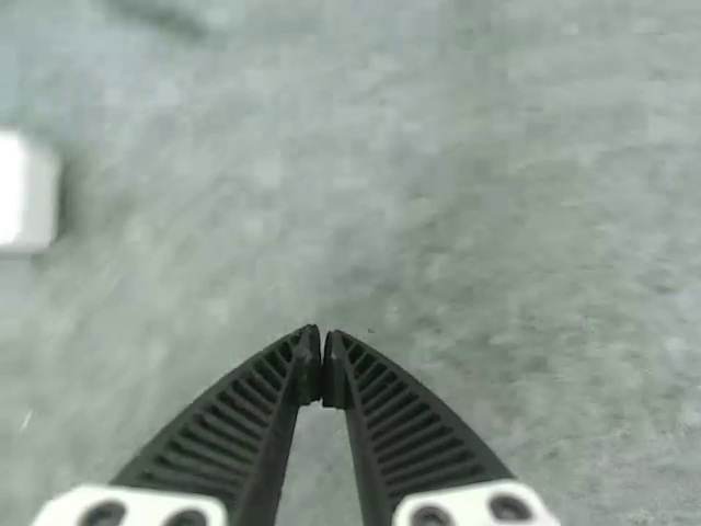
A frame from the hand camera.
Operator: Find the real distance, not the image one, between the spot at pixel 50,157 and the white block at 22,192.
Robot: approx. 0.02 metres
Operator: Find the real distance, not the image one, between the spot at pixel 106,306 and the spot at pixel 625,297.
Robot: approx. 0.17 metres
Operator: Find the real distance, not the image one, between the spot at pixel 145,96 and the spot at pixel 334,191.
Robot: approx. 0.07 metres
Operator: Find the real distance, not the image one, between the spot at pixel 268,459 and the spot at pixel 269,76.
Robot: approx. 0.12 metres
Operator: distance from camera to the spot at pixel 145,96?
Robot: approx. 0.15 metres
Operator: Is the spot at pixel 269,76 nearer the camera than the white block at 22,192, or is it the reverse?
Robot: the white block at 22,192
